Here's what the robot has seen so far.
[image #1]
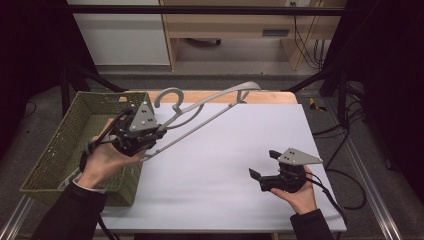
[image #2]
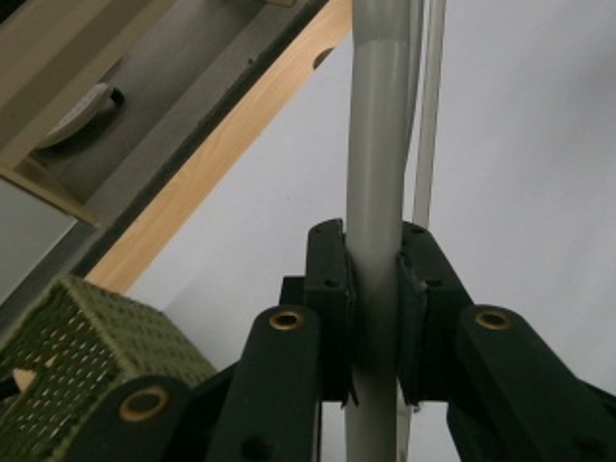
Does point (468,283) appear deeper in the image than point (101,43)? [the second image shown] Nope
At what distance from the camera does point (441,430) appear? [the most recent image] Approx. 29.3 centimeters
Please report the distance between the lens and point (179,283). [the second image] Approx. 44.3 centimeters
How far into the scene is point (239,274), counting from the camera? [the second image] Approx. 42.0 centimeters
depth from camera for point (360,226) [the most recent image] Approx. 8.9 centimeters
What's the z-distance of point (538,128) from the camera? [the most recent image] Approx. 36.7 centimeters
